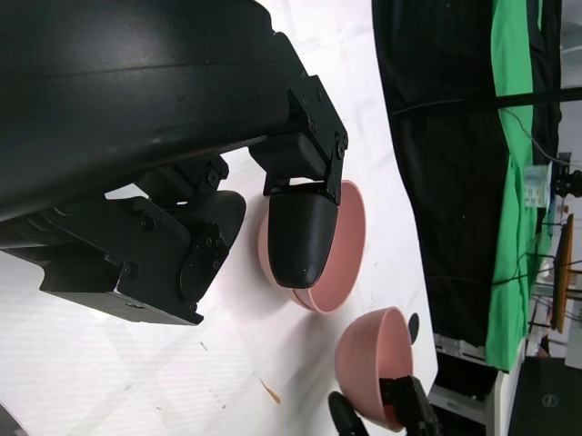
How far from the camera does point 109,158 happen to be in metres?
0.060

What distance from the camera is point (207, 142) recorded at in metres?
0.076

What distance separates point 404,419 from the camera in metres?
0.305

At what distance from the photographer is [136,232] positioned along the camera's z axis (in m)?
0.085

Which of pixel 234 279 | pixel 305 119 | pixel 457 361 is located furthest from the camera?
pixel 457 361

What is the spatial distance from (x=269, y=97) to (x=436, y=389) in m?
1.582

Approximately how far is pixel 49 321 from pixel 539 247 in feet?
4.447

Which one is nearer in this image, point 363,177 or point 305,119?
point 305,119

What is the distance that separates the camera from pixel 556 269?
1061mm

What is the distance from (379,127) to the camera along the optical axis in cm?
51.2

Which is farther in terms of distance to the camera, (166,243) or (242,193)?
(242,193)

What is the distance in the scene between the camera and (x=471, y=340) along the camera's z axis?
3.500 ft

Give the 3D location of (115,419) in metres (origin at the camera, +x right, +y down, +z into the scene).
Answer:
(-0.120, 0.134, 0.237)

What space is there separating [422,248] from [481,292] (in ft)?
0.634

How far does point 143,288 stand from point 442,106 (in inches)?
34.34

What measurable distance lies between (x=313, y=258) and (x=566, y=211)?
6.211 ft

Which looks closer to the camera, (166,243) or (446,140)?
(166,243)

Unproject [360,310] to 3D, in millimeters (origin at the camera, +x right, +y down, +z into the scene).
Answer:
(89, 127, 495)

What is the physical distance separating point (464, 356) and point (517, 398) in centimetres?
42.2

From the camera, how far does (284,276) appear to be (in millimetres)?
136

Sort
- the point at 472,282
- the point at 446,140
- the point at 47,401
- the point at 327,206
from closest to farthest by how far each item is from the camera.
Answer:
the point at 327,206 < the point at 47,401 < the point at 446,140 < the point at 472,282

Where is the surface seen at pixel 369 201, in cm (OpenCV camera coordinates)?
(10.2, -2.3, 49.9)

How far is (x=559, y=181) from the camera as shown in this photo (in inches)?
46.21
